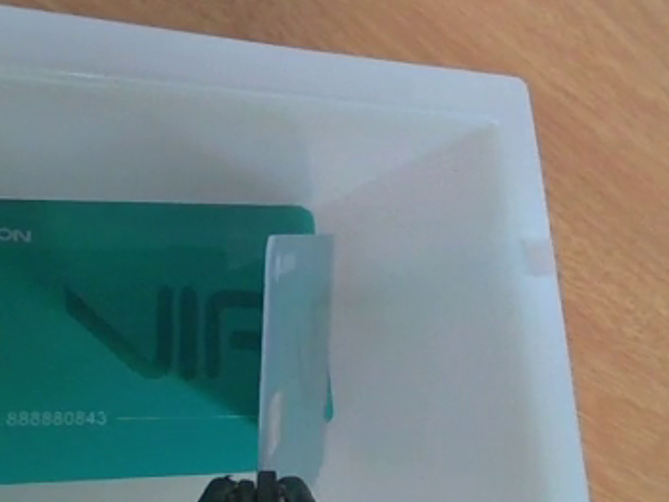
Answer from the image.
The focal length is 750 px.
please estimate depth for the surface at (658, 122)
Roughly 30.3 centimeters from the viewpoint.
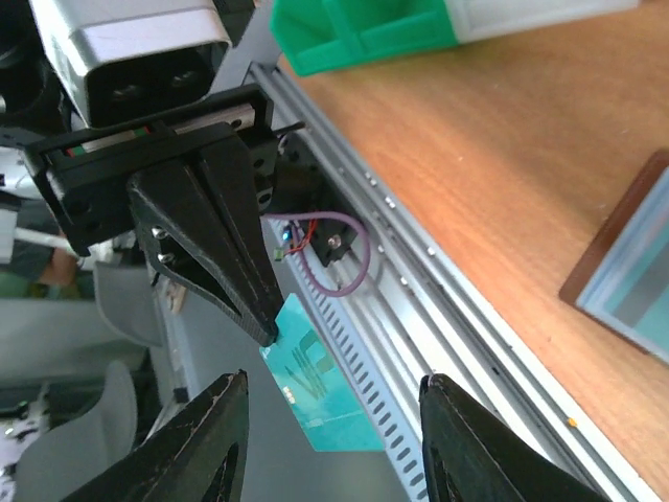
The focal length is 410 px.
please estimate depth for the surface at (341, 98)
Roughly 48.0 centimeters from the viewpoint.
